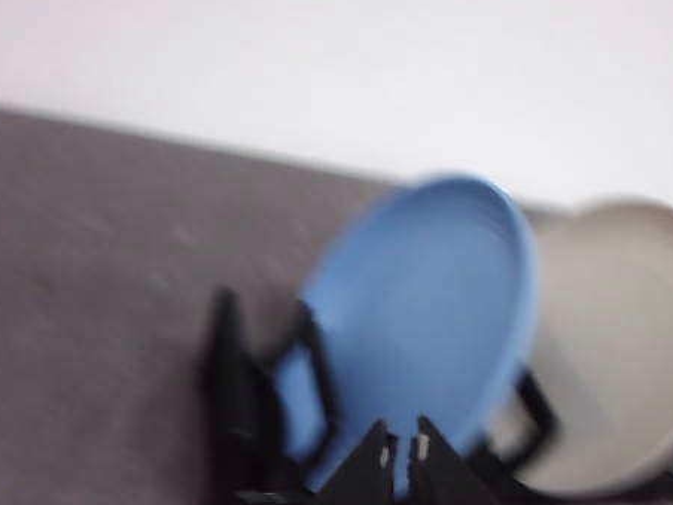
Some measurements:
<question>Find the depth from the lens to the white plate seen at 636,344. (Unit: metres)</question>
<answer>approximately 0.423 meters</answer>
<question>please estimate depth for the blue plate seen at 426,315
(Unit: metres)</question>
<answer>approximately 0.403 meters</answer>
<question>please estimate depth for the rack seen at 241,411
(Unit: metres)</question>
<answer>approximately 0.375 meters</answer>
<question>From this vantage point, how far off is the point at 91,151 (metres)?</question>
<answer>approximately 0.654 meters</answer>
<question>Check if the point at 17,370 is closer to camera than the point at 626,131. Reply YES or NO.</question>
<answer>YES</answer>
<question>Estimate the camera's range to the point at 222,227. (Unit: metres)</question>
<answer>approximately 0.612 meters</answer>
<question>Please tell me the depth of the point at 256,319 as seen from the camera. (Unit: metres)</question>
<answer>approximately 0.518 meters</answer>
